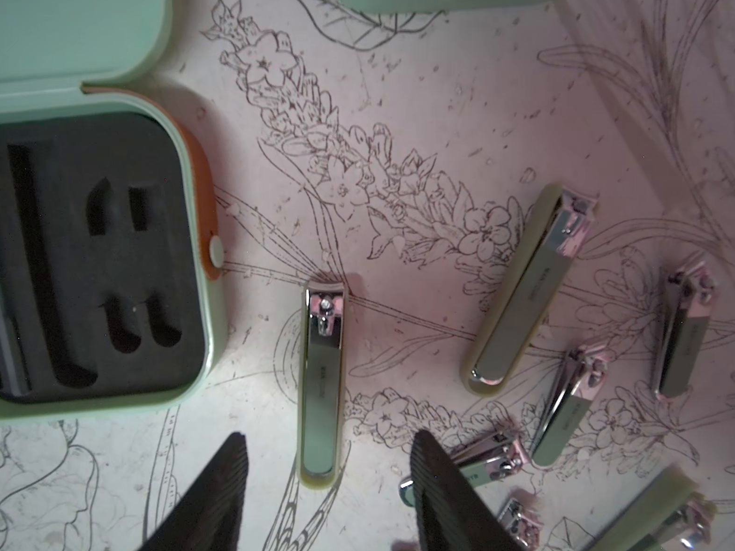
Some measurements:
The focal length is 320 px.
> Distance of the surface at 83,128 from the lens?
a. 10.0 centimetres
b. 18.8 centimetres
a
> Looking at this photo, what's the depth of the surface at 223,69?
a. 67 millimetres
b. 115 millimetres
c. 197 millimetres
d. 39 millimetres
b
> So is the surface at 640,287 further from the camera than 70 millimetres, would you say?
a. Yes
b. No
a
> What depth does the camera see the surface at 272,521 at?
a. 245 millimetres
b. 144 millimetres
b
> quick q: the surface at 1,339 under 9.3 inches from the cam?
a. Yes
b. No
a
